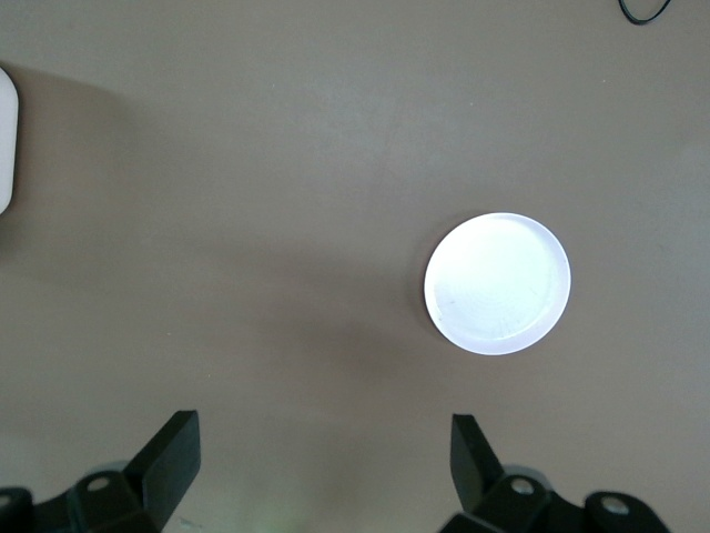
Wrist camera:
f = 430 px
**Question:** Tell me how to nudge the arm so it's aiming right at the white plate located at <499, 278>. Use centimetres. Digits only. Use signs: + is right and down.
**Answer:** [+19.8, -0.1]

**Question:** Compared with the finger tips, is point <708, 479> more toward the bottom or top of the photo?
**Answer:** bottom

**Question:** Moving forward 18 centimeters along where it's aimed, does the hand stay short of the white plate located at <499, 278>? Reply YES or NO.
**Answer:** YES

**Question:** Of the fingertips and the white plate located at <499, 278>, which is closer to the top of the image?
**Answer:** the white plate located at <499, 278>

